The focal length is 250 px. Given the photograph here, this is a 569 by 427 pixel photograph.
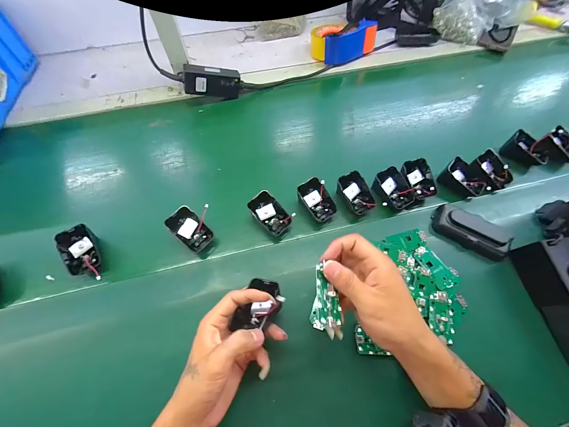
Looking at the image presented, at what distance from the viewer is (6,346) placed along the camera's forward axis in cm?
53.1

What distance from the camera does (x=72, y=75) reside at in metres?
0.63

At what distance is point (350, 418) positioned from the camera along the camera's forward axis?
293 millimetres

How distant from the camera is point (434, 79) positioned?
809 mm

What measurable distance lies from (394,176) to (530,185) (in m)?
0.25

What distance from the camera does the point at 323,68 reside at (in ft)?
2.06

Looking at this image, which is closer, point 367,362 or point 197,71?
point 367,362

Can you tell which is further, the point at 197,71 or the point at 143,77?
the point at 143,77

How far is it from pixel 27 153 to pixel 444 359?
913 mm

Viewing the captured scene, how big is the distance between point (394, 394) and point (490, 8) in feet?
2.85

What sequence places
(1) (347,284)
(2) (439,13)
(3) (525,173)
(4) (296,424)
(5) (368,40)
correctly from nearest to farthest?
(1) (347,284), (4) (296,424), (3) (525,173), (5) (368,40), (2) (439,13)

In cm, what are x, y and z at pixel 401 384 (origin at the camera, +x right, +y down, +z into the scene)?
(13.3, 19.5, 28.8)

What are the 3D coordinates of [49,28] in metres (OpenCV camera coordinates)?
(-0.712, -0.561, 0.766)

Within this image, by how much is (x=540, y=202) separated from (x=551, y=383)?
27.0 centimetres

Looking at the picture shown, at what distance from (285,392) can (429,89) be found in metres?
0.95

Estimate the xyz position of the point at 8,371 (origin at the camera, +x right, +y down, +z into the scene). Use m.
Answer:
(-0.580, 0.331, 0.532)

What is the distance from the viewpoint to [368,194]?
41.9 cm

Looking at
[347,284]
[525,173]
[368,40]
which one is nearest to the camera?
[347,284]

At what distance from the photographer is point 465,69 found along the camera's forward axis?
0.76 metres

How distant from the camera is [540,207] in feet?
1.37

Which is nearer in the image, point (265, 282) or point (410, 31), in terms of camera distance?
point (265, 282)

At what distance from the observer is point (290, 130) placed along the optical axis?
0.76 meters

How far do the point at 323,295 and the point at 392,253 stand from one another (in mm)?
171
